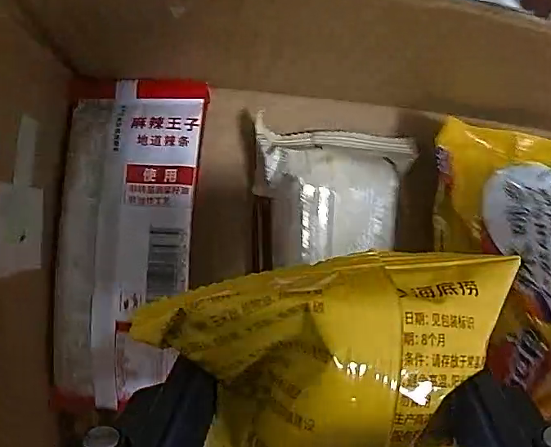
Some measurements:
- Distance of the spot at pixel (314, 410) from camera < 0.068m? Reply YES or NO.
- NO.
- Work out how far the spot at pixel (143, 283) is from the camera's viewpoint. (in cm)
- Maybe 18.4cm.
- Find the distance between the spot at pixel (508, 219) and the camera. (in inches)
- Close to 7.5in.
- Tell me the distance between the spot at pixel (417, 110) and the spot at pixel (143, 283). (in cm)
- It's about 13.6cm.
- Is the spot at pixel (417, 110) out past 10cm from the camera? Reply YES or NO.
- YES.
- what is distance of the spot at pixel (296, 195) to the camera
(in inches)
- Roughly 7.3in.
